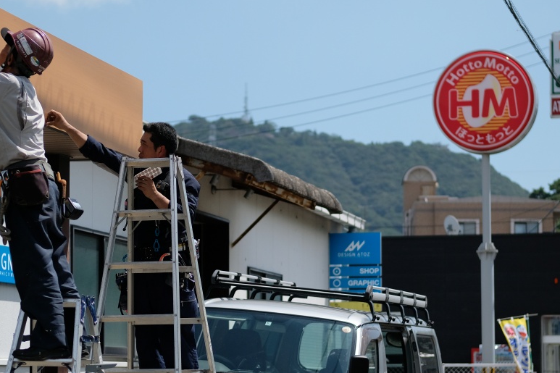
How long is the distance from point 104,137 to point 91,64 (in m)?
0.64

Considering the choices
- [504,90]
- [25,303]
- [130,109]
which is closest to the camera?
[25,303]

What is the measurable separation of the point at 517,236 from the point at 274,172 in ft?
49.2

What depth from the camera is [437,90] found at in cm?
2068

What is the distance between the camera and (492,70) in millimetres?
20705

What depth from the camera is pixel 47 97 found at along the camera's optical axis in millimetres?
7894

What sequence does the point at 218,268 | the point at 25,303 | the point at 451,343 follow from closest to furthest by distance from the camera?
the point at 25,303, the point at 218,268, the point at 451,343

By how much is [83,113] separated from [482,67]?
13617 mm

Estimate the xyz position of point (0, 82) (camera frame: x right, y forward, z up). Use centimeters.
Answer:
(-144, 546, 53)

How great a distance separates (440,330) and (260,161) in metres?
16.1

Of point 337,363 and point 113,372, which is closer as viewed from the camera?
point 113,372

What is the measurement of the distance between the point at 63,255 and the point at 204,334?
0.93 m

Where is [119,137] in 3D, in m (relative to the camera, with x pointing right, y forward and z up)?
(-1.38, 9.08, 0.42)

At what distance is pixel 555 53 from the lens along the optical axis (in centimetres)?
3750

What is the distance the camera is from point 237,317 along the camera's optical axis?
389 inches

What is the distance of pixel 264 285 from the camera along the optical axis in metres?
10.5

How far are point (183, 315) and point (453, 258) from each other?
2300 centimetres

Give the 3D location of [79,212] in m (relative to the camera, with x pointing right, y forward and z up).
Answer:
(-1.16, 6.07, -0.15)

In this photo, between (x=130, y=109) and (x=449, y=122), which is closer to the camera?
(x=130, y=109)

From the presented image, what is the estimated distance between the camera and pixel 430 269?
2915 centimetres

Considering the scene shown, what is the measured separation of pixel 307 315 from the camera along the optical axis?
9850 mm

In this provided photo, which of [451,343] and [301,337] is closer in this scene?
[301,337]

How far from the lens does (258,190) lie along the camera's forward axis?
16.5 meters
